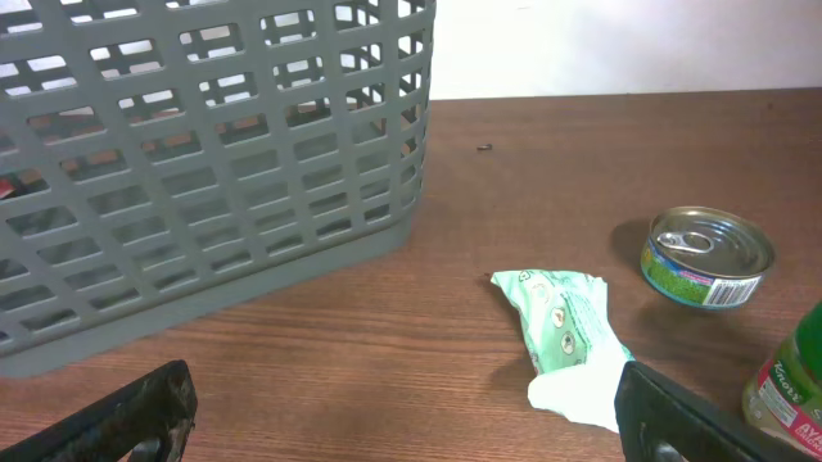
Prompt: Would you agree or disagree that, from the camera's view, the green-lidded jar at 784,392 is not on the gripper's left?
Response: agree

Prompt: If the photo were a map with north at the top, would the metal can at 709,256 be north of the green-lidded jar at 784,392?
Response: yes

